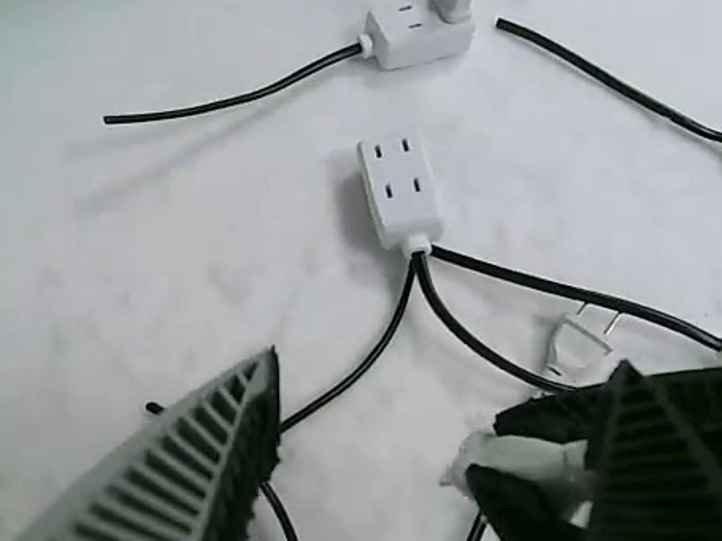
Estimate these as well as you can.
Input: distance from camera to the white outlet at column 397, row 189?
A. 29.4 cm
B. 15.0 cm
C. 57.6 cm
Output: A.
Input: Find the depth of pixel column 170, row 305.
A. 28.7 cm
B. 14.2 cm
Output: A.
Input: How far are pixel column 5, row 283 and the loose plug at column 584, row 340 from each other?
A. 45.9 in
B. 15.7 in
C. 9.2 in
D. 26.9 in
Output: C.
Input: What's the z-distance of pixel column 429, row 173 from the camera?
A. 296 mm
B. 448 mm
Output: A.
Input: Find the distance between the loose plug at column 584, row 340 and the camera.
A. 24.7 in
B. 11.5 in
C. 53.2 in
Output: B.
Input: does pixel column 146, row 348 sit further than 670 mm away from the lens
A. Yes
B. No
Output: B.
